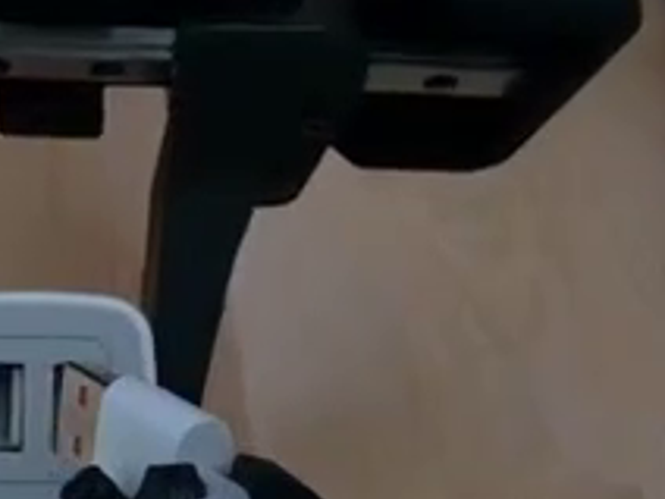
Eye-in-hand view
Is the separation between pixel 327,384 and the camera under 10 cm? nope
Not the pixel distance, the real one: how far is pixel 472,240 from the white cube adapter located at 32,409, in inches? 7
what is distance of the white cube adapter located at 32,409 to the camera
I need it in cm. 14
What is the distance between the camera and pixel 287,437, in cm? 25
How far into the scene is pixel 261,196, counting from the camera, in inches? 7
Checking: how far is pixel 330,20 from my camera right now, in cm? 19
